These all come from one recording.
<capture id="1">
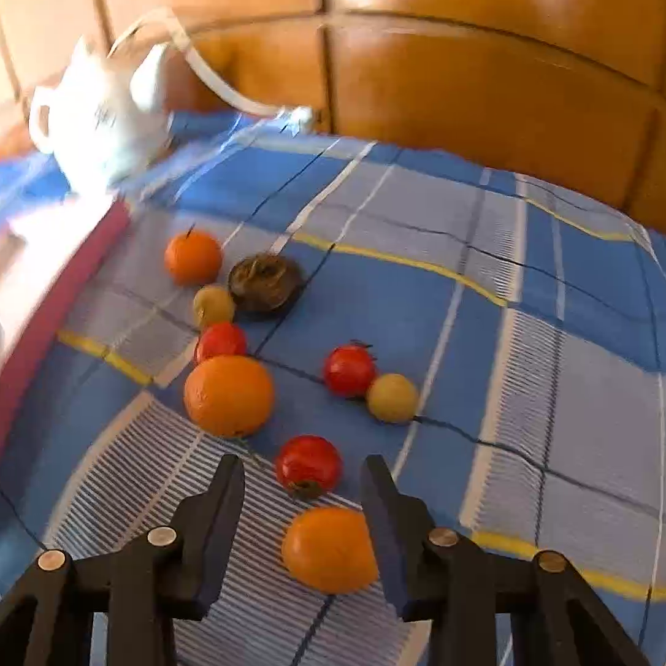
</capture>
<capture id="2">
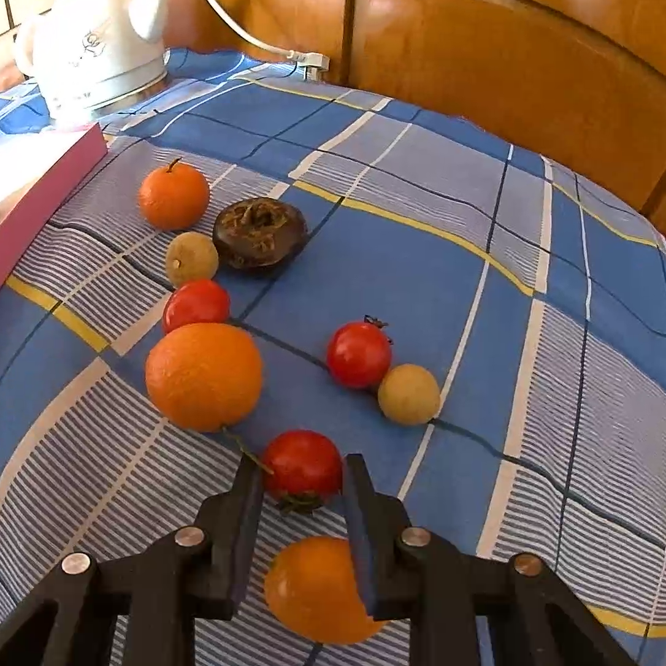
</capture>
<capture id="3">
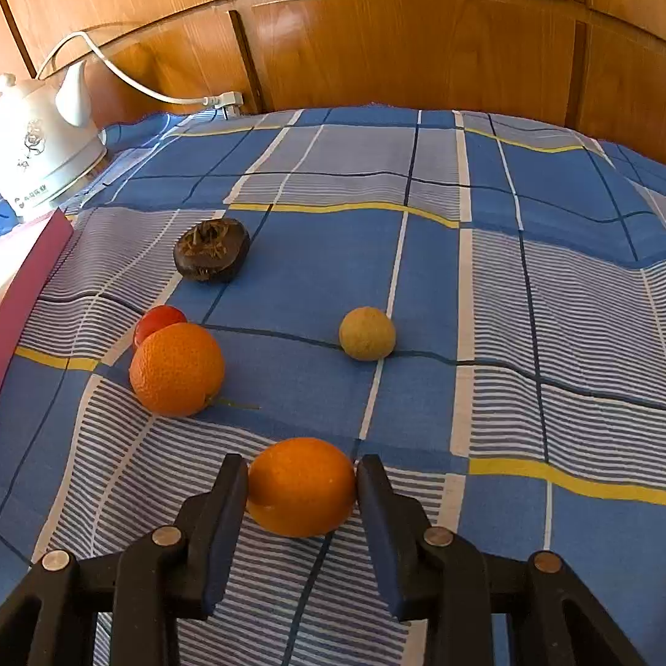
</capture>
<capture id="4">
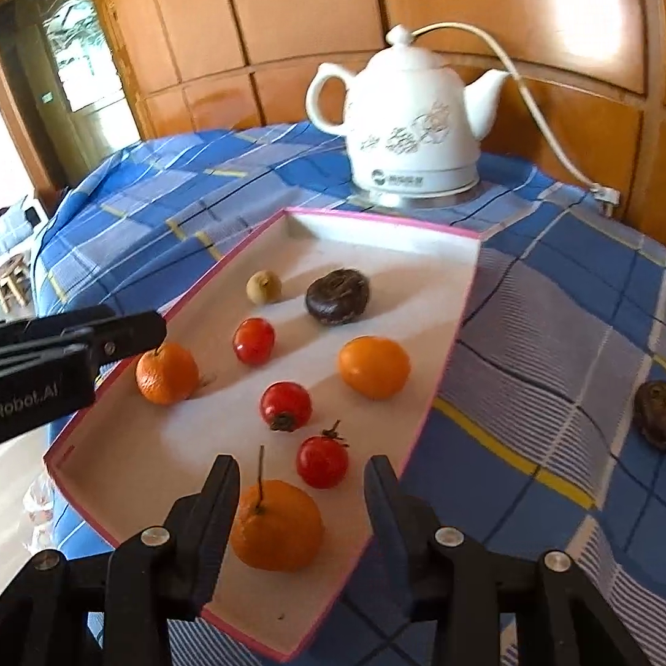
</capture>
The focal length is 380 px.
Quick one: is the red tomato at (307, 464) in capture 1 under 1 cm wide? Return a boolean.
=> False
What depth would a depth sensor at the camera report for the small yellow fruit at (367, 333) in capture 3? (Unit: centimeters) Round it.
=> Approximately 16 cm
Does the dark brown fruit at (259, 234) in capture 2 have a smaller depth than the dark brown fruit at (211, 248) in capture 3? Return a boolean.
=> True
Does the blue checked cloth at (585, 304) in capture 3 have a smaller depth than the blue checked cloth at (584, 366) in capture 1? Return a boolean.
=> True
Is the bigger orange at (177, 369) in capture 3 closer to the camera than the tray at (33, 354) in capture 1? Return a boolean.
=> True
